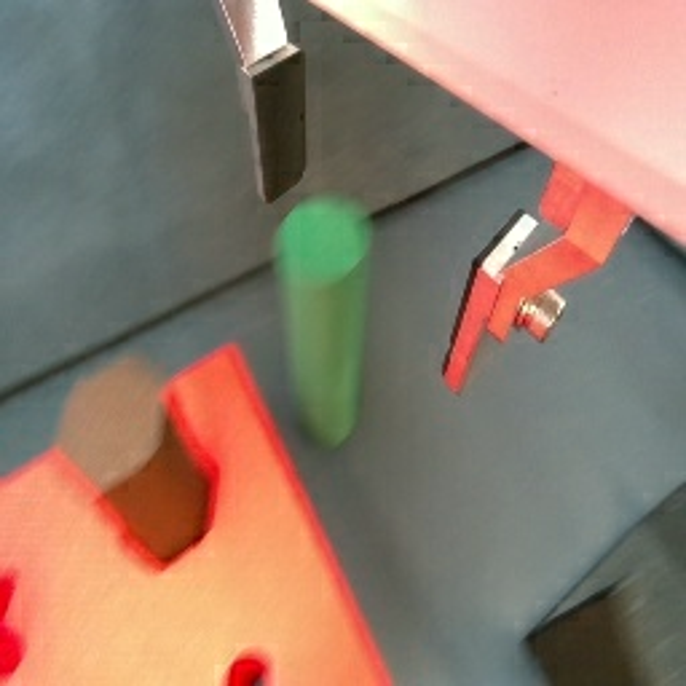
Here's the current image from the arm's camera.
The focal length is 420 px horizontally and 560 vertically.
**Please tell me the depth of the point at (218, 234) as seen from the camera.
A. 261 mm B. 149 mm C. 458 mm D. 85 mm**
A. 261 mm

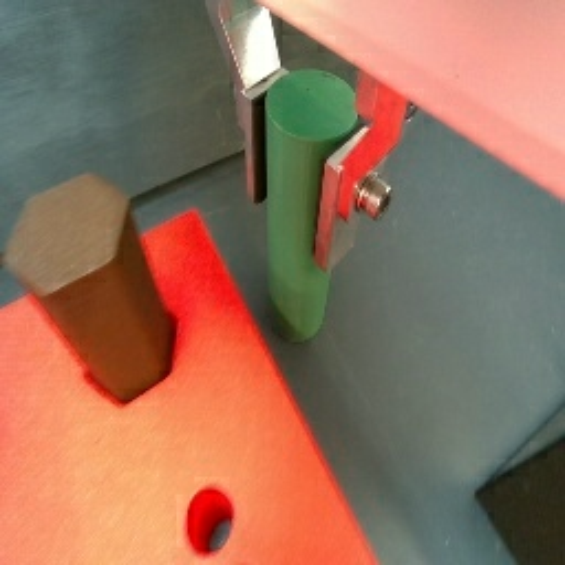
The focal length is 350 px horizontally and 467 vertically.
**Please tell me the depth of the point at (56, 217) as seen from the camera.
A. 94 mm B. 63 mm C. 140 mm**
A. 94 mm

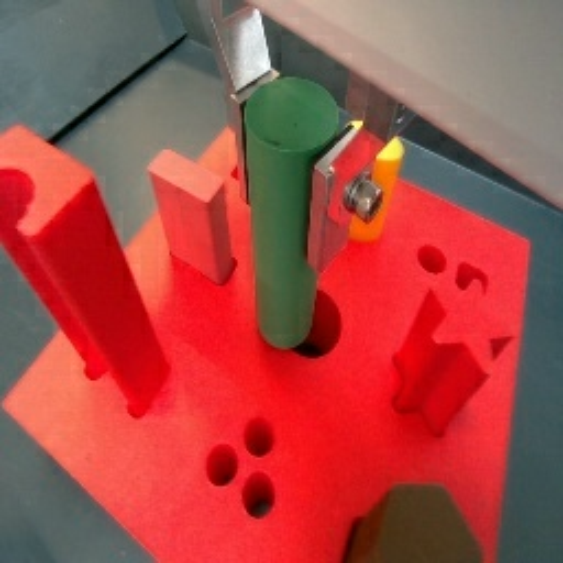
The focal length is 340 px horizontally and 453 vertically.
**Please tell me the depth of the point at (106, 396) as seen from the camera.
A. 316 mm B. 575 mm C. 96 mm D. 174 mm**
D. 174 mm

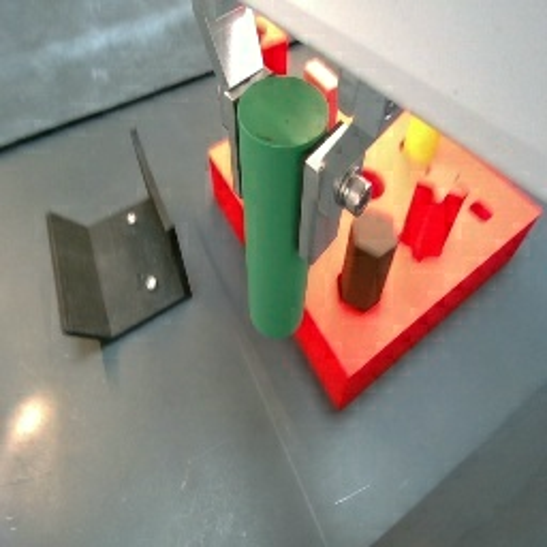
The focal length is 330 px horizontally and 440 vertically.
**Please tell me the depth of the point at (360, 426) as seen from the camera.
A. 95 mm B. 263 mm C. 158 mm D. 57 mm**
B. 263 mm

